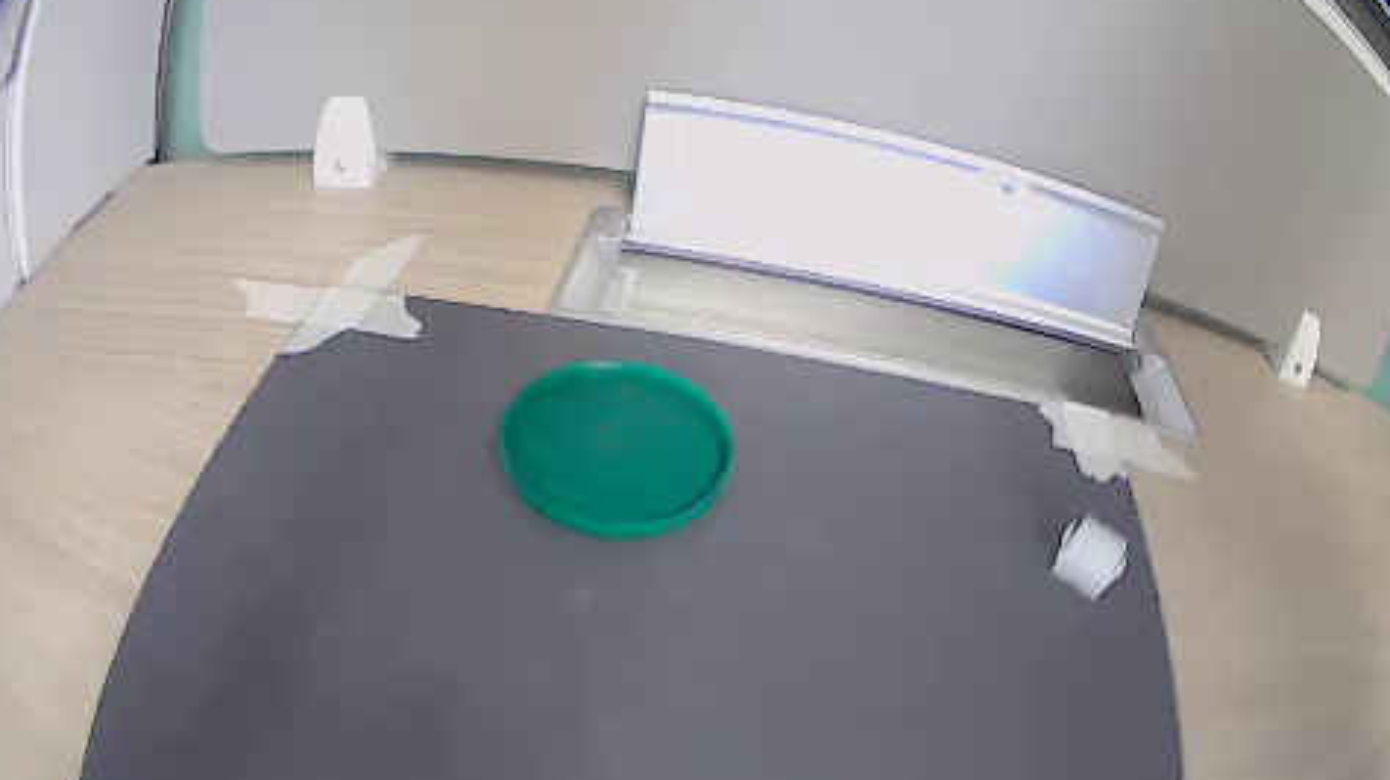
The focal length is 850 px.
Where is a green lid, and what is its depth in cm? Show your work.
Pixel: (617, 447)
Edges: (502, 448), (731, 448)
Size in the image = 731 - 502 = 229 px
Real size ~ 8.6 cm
Distance from the camera = focal length * real size / size in the image = 850 * 8.6 / 229 = 31.9 cm
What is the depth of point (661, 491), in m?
0.300
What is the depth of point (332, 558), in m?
0.257
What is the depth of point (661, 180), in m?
0.435
